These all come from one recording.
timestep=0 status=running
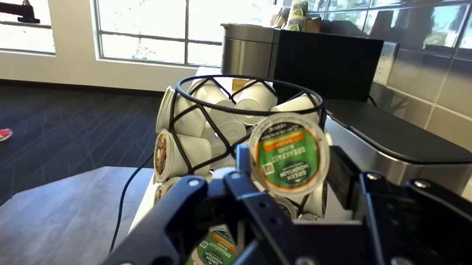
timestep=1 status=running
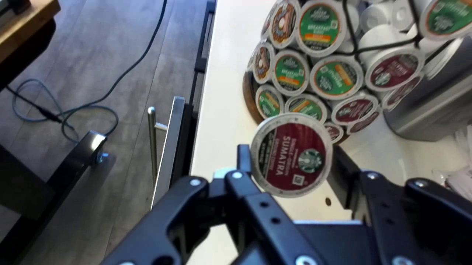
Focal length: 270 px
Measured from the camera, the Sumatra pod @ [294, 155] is 0.16 m away.
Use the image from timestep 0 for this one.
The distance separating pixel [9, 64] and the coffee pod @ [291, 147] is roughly 4.96 m.
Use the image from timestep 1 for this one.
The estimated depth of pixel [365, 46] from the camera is 0.23 m.
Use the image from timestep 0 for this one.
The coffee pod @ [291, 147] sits 0.16 m from the camera.
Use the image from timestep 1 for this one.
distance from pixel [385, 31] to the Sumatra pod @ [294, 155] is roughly 0.14 m
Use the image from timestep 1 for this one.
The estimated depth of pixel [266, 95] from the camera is 0.35 m.
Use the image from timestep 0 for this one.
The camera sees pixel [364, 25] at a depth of 0.91 m.
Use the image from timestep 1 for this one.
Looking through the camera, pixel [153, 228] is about 0.09 m away.
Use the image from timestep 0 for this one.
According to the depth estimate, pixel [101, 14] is 3.69 m from the camera.
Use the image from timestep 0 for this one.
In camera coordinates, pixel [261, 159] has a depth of 0.16 m.
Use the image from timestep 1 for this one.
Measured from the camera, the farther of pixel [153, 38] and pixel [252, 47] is pixel [153, 38].
